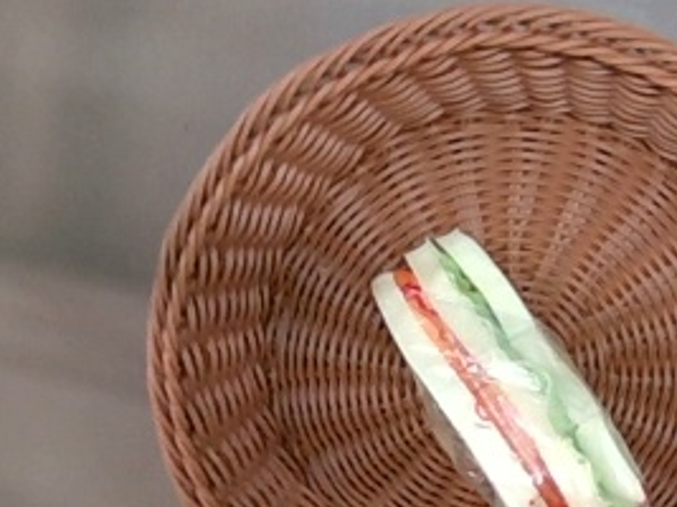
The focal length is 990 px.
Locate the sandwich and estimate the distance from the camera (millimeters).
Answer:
(505,404), 356 millimeters

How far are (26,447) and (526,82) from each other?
0.957ft

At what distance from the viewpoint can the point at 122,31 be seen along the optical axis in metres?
0.46

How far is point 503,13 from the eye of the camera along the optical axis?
368 millimetres

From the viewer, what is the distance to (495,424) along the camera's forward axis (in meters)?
0.35

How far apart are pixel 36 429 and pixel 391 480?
0.563 ft

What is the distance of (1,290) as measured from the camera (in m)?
0.49

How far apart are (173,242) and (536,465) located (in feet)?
0.56

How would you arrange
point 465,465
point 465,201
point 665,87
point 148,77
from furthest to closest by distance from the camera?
point 148,77
point 465,201
point 465,465
point 665,87

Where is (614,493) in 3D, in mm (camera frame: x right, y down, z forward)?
(95, 82, 323)

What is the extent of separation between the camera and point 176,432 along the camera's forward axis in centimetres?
41.8

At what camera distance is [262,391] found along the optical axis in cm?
45.6

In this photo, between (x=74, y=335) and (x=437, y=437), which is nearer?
(x=437, y=437)

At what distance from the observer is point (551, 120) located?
41.5cm

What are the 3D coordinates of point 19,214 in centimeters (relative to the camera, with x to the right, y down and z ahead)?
(-14.0, -1.6, 47.9)

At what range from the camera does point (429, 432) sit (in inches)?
17.37

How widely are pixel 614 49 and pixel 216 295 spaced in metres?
0.19

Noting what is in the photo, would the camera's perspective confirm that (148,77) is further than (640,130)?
Yes
